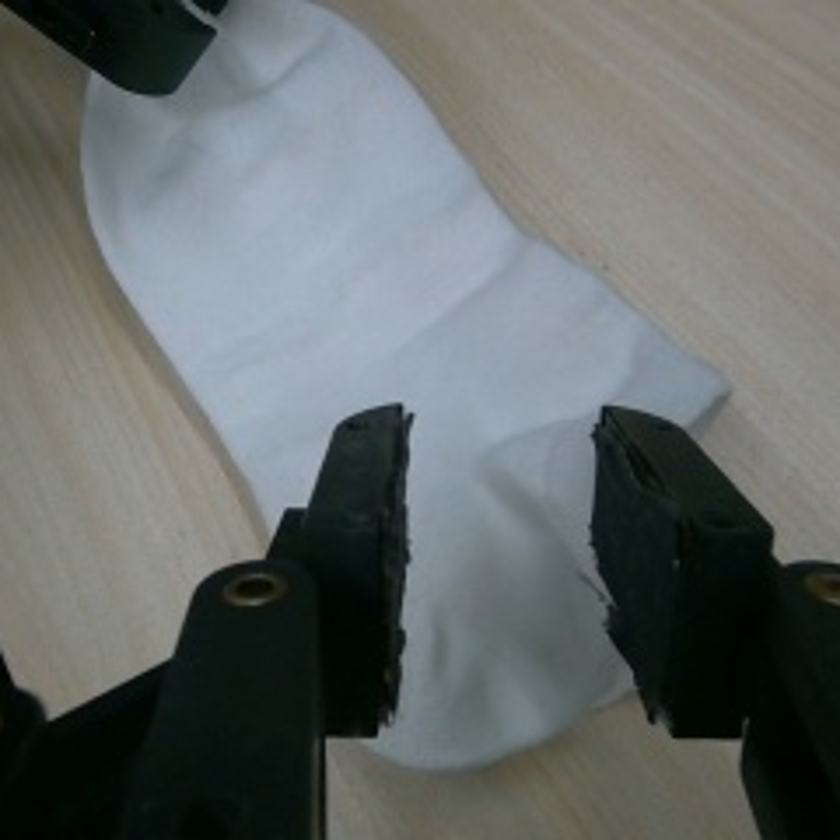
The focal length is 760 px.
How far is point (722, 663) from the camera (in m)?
0.07
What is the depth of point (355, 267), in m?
0.17
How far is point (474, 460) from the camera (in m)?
0.15
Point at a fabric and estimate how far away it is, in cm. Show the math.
Pixel: (341, 288)
Opposite edges: (231, 457), (574, 267)
Size in pixels = √((574 − 231)² + (457 − 267)²) = 392 px
True size ≈ 8.4 cm
Distance from the camera = focal length × true size / size in pixels = 760 × 8.4 / 392 = 16.3 cm
